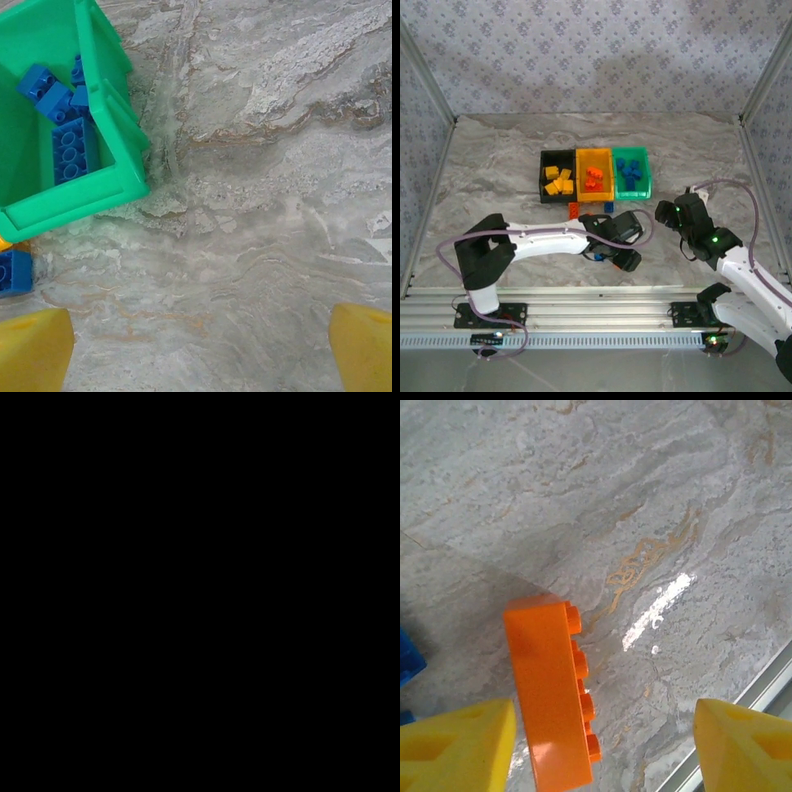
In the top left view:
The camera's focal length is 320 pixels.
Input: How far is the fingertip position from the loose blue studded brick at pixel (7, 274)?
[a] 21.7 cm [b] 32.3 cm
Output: [a] 21.7 cm
